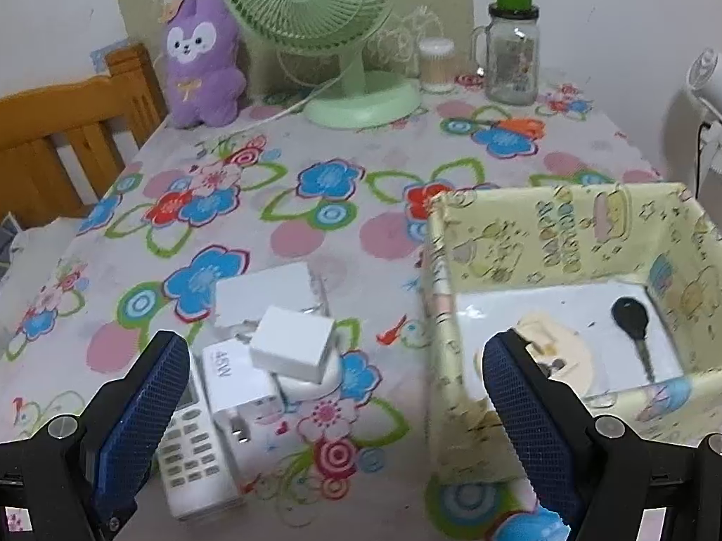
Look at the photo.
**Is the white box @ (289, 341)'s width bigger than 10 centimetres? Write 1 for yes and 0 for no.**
0

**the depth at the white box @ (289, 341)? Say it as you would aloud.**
Twenty-six centimetres.

